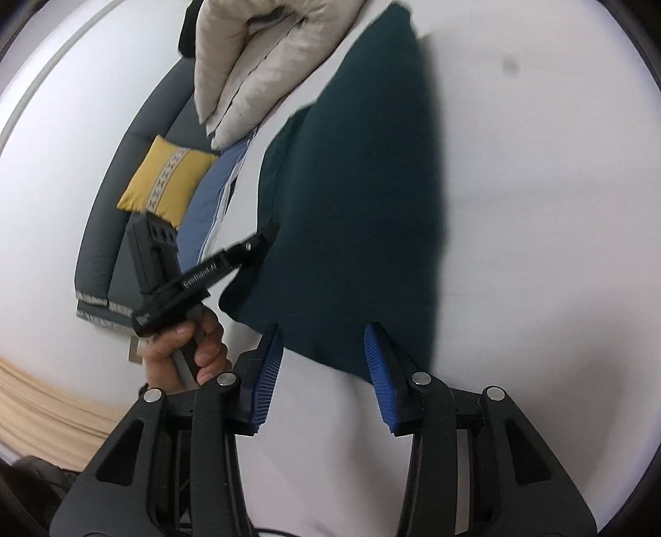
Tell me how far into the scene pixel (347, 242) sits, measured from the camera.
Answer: approx. 16.8 cm
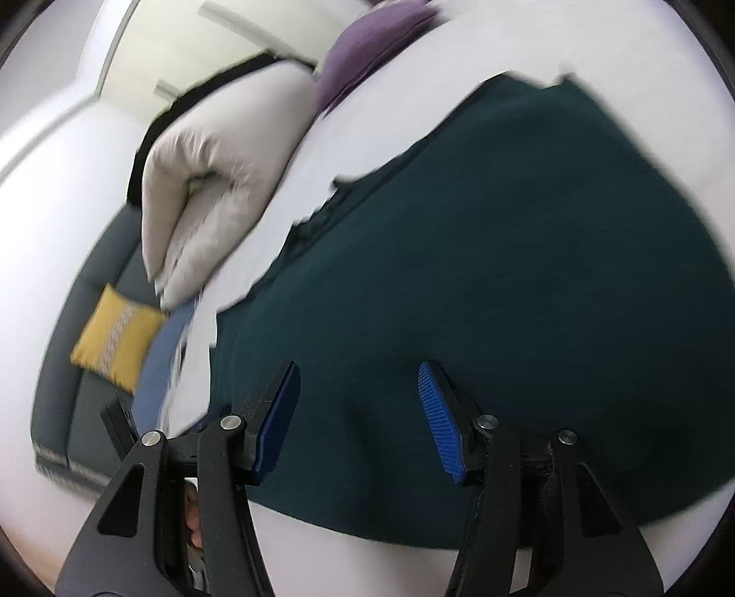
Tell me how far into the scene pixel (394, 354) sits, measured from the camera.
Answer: approx. 14.2 cm
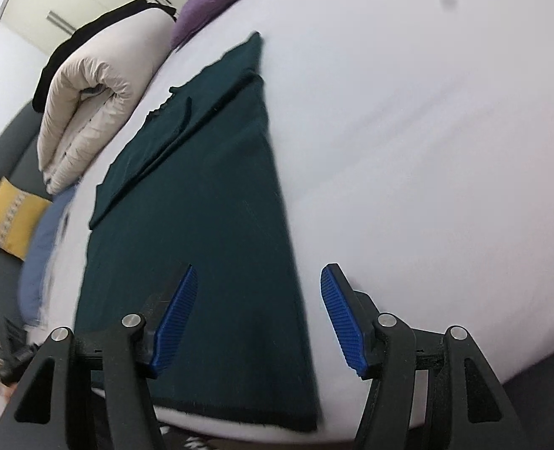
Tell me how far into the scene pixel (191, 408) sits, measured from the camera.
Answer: approx. 13.5 cm
